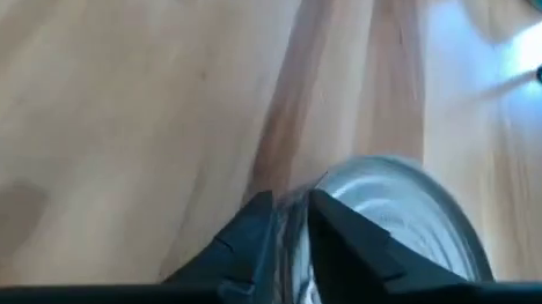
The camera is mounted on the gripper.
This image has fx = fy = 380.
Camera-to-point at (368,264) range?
Somewhere near 6.5 cm.
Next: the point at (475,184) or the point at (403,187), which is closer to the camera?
It's the point at (403,187).
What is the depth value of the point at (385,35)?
The depth is 21.8 cm.
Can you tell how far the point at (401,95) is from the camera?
It's 20.5 cm away.
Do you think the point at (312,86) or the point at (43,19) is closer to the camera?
It looks like the point at (43,19) is nearer.
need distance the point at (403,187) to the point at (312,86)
roughly 6.1 cm
